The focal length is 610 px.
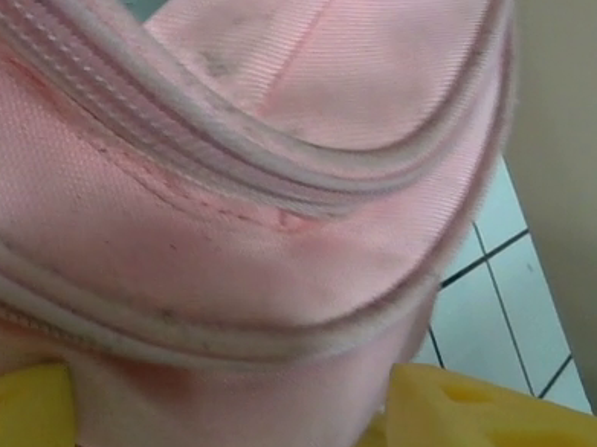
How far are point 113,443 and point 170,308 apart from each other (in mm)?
27

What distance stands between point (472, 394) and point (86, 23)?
0.069 m

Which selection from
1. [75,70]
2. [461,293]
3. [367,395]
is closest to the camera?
[75,70]

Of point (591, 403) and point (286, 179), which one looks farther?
point (591, 403)

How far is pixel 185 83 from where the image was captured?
2.96 inches

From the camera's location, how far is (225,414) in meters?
0.102

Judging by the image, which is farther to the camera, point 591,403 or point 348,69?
point 591,403

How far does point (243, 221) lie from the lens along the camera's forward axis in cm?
9.3

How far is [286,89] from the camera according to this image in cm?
9.5

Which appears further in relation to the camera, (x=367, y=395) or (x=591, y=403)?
(x=591, y=403)

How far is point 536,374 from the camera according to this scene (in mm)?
445

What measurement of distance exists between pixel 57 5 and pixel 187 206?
34mm

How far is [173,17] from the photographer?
3.23 inches

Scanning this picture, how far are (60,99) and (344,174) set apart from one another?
0.145 feet

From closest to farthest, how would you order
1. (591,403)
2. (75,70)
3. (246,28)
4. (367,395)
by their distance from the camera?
(75,70) → (246,28) → (367,395) → (591,403)

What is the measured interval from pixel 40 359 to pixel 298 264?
42 mm

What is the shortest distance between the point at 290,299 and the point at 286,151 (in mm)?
25

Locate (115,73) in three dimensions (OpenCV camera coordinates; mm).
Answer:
(-22, -18, 71)

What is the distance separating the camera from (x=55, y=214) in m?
0.077

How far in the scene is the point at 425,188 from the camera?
118 mm

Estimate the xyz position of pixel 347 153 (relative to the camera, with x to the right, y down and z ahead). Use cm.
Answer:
(0.8, -1.1, 9.7)

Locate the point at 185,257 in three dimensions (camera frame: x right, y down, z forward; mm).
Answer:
(-17, 5, 89)

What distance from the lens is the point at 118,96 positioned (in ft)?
0.238
